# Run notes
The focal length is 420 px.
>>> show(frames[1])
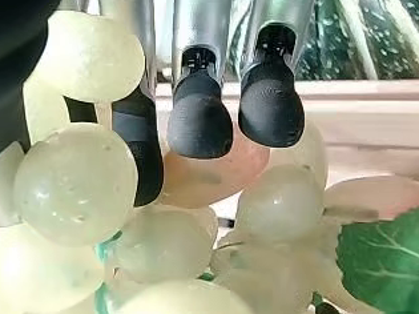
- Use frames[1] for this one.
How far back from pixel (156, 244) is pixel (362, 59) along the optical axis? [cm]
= 21.4
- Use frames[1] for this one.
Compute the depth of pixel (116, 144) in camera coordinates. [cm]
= 8.7
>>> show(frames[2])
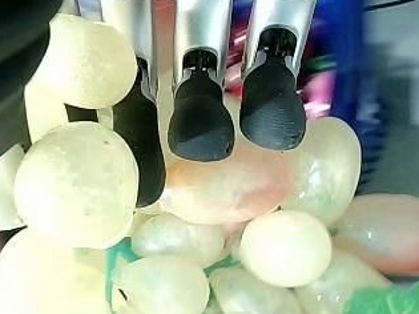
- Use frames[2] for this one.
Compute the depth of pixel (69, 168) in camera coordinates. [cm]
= 7.8
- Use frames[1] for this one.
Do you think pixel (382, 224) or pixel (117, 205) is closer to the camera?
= pixel (117, 205)
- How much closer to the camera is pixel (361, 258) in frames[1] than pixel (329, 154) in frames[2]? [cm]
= 2.3
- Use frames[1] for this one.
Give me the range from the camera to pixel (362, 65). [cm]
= 32.3
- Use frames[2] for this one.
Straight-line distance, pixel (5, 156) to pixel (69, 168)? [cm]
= 1.2
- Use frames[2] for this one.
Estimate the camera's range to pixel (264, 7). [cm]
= 12.3
